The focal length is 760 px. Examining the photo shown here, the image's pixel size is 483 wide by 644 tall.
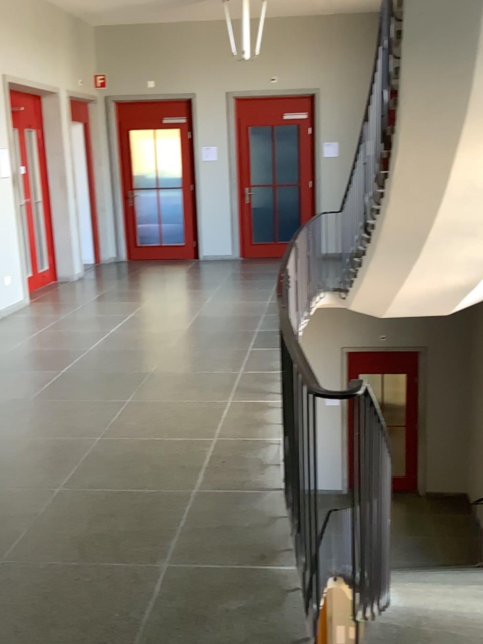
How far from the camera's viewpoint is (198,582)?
2.92 metres

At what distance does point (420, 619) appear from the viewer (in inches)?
109

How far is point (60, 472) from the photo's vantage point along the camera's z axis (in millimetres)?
3949

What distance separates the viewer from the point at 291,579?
9.65 feet

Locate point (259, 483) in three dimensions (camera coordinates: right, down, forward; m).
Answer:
(0.09, 0.80, 3.78)

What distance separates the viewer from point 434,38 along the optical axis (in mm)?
3873

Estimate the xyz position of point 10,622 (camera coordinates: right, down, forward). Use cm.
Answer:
(-81, 106, 271)

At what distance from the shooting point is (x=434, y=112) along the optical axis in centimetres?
443

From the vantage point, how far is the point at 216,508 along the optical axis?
3.53 metres

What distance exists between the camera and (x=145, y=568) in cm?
303

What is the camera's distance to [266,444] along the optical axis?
4263 millimetres
